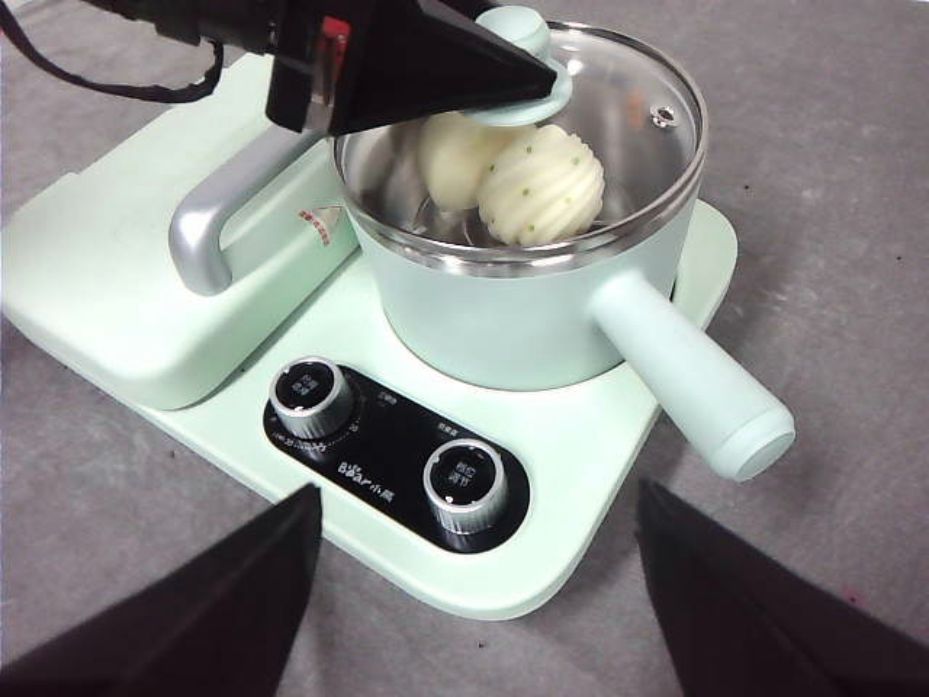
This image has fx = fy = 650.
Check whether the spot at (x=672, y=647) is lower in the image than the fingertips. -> Yes
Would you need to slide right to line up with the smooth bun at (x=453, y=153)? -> No
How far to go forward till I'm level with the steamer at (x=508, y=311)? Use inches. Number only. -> 5.6
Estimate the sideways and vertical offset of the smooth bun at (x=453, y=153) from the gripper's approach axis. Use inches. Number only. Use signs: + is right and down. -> [-0.4, -1.8]
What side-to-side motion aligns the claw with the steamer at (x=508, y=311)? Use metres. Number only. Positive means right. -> 0.012
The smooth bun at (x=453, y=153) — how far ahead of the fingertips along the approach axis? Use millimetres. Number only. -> 214
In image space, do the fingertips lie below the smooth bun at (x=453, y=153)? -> Yes
